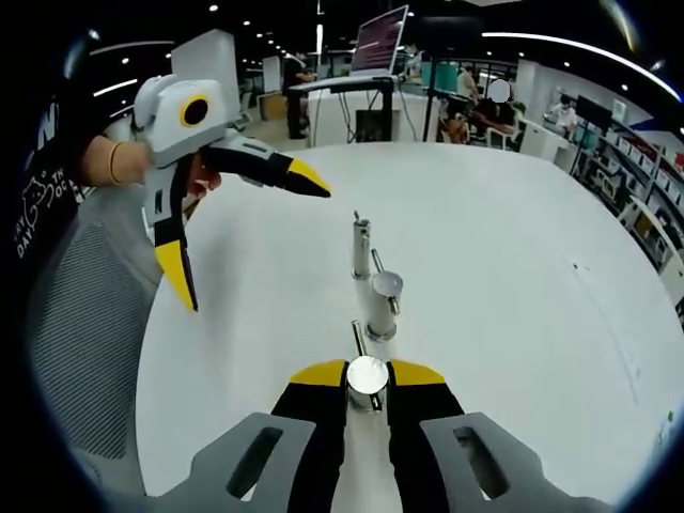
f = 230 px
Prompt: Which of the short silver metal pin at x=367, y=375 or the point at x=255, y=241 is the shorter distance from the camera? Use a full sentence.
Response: Checking the short silver metal pin at x=367, y=375 against the point at x=255, y=241, the one with less depth is the short silver metal pin at x=367, y=375.

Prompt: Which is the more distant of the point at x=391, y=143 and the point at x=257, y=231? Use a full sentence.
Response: Of the point at x=391, y=143 and the point at x=257, y=231, the one with the larger depth is the point at x=391, y=143.

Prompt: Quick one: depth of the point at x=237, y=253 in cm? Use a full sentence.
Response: From the look of it, the point at x=237, y=253 is 24.7 cm from the camera.

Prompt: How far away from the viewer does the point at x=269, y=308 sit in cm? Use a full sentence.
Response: The depth at the point at x=269, y=308 is 19.7 cm.

